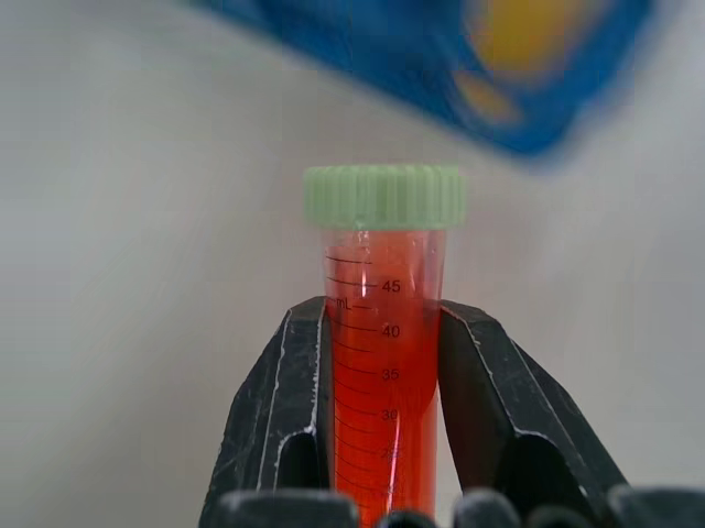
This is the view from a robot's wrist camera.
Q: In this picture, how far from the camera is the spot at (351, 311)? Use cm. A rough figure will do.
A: 9 cm
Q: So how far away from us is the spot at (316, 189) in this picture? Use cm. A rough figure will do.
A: 9 cm
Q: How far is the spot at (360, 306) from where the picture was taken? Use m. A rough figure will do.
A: 0.09 m
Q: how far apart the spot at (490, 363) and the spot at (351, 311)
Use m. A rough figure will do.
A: 0.03 m
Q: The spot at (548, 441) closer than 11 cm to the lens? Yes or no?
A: yes
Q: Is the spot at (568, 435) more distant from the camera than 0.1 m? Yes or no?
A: no
